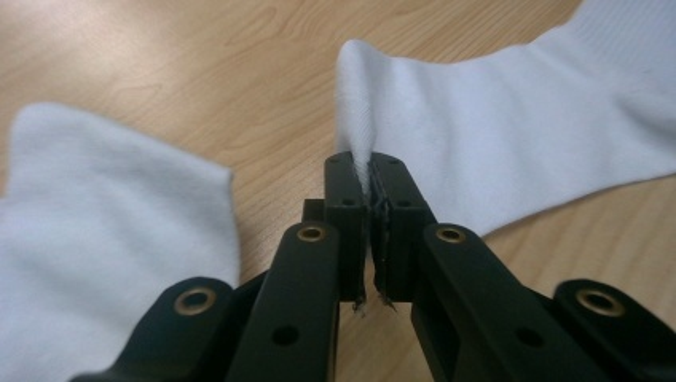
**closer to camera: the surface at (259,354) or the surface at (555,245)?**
the surface at (259,354)

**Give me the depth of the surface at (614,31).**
roughly 0.175 m

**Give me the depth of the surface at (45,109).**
roughly 0.120 m

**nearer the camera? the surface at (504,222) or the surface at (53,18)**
the surface at (504,222)

